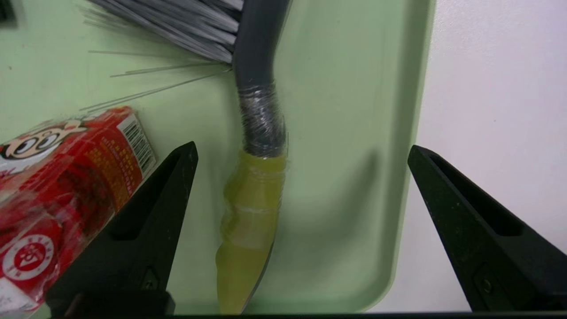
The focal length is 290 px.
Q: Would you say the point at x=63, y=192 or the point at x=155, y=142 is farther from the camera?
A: point at x=155, y=142
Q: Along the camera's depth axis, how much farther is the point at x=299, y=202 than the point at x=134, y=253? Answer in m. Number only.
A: 0.096
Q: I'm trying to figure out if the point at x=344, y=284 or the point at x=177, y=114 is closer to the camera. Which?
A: point at x=177, y=114
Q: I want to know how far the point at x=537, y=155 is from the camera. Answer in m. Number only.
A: 0.154
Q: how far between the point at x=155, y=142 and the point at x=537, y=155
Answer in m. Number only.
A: 0.208
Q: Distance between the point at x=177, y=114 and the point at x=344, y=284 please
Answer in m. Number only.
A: 0.145
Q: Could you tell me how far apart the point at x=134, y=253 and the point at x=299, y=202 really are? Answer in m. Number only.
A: 0.106
